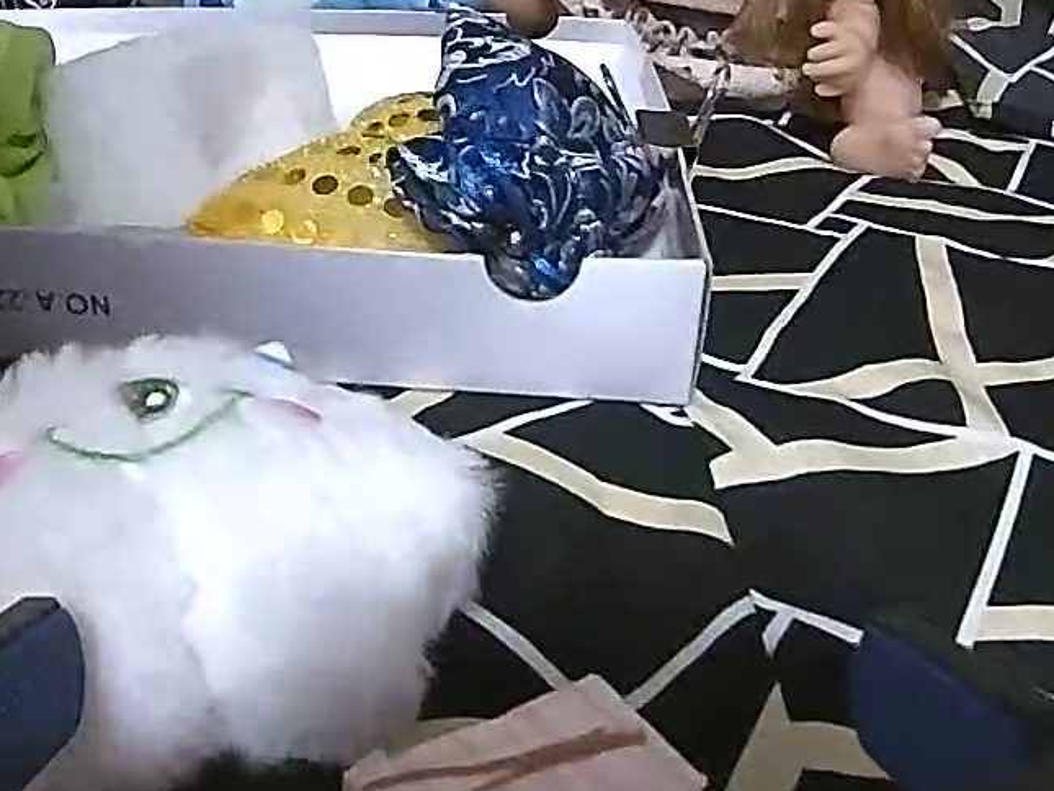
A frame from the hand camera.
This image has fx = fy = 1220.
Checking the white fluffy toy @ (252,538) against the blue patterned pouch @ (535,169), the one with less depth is the white fluffy toy.
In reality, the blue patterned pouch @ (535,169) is 5.4 centimetres wide.
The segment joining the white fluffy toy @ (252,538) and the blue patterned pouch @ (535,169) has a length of 12.6 centimetres.
